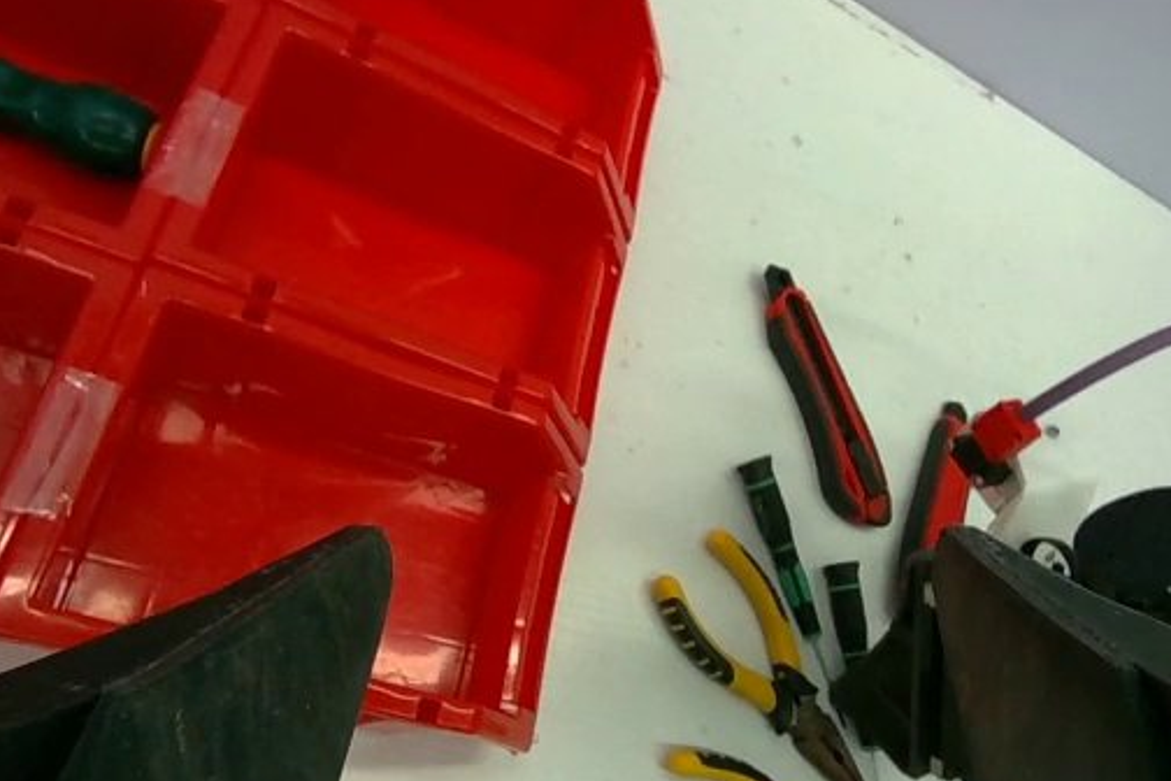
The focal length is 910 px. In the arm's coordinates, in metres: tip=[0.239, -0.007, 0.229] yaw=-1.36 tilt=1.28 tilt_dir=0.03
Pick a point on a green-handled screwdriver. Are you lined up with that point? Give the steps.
Green-handled screwdriver: at (61, 112)
Spot straight below the gripper: (344, 670)
Gap right in the image ≈ -0.128 m
Gap up in the image ≈ 0.187 m
Image right, in the arm's axes = (cos(yaw), sin(yaw)) = (cos(-1.36), sin(-1.36)) = (0.209, -0.978)
Image up, in the arm's axes = (-sin(yaw), cos(yaw)) = (0.978, 0.209)
Move = gap right · image right + gap up · image up = -0.128 · (0.209, -0.978) + 0.187 · (0.978, 0.209) = (0.156, 0.164) m
New position = tip + move = (0.239, -0.007) + (0.156, 0.164) = (0.395, 0.157) m
Length of the move = √(0.156² + 0.164²) = 0.226 m
Lined up (within 0.02 m)? 0.226 ≥ 0.02, so no
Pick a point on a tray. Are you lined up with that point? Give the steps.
Tray: at (389, 221)
Spot straight below the gripper: (344, 670)
Gap right in the image ≈ -0.004 m
Gap up in the image ≈ 0.199 m
Image right, in the arm's axes = (cos(yaw), sin(yaw)) = (cos(-1.36), sin(-1.36)) = (0.209, -0.978)
Image up, in the arm's axes = (-sin(yaw), cos(yaw)) = (0.978, 0.209)
Move = gap right · image right + gap up · image up = -0.004 · (0.209, -0.978) + 0.199 · (0.978, 0.209) = (0.194, 0.046) m
New position = tip + move = (0.239, -0.007) + (0.194, 0.046) = (0.433, 0.039) m
Length of the move = √(0.194² + 0.046²) = 0.199 m
Lined up (within 0.02 m)? 0.199 ≥ 0.02, so no
